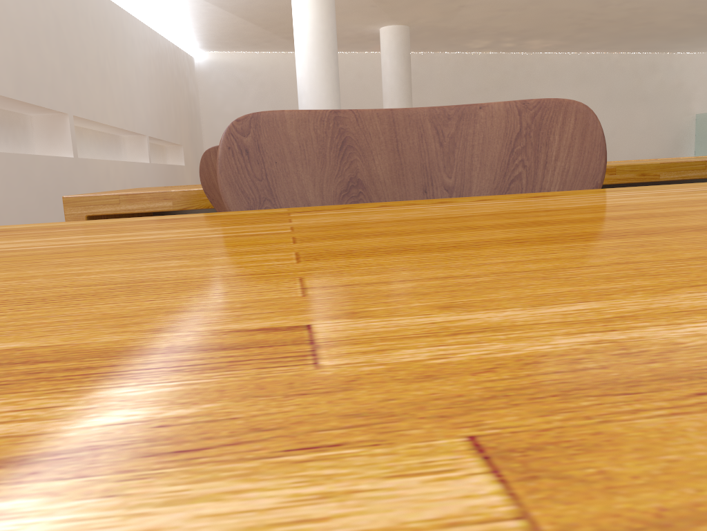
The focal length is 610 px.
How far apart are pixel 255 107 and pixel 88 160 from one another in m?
6.48

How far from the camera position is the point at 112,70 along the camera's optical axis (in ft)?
15.8

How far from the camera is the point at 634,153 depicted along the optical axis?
36.4ft

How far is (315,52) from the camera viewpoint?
19.5 ft

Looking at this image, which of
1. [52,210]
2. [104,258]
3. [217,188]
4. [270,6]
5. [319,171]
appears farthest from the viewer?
[270,6]

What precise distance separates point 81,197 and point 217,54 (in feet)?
30.7

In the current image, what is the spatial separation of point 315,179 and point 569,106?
0.27m

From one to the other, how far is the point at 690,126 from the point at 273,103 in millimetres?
7540

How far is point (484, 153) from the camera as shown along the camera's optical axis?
0.62 meters

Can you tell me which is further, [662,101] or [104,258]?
[662,101]

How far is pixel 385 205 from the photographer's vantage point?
42 cm

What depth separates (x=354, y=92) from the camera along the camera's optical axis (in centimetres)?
1035

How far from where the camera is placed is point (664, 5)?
8042mm

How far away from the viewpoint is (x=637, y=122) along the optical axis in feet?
36.1

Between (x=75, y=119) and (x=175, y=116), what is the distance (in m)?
3.72

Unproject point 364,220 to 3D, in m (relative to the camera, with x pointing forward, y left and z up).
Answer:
(0.31, -0.01, 0.02)

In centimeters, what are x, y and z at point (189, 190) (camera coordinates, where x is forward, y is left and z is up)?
(144, 39, 18)

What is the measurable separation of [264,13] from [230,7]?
518mm

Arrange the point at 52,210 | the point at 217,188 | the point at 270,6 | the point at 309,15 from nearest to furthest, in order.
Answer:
1. the point at 217,188
2. the point at 52,210
3. the point at 309,15
4. the point at 270,6

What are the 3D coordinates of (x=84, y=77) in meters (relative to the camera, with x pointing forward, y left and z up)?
(4.07, 1.79, 1.25)

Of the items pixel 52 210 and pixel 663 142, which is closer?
pixel 52 210

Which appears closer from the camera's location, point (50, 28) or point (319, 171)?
point (319, 171)

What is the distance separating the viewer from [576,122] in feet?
2.03
